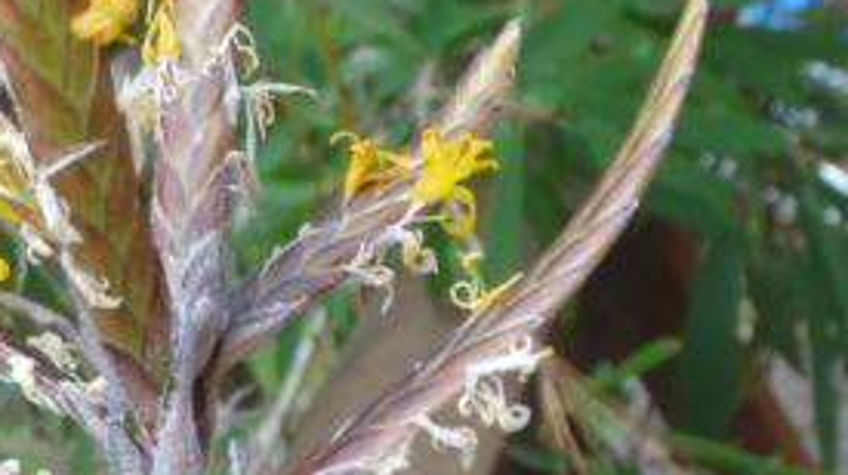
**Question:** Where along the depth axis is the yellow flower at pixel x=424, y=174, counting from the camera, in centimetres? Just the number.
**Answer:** 59.5

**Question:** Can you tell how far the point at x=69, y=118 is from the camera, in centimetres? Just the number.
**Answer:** 56.6

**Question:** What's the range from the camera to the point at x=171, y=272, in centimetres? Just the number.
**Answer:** 58.5

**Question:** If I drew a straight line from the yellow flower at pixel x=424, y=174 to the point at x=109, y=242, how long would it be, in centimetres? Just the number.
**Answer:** 6.4

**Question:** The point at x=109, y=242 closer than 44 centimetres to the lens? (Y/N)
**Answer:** N

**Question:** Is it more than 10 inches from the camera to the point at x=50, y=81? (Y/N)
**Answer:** Y

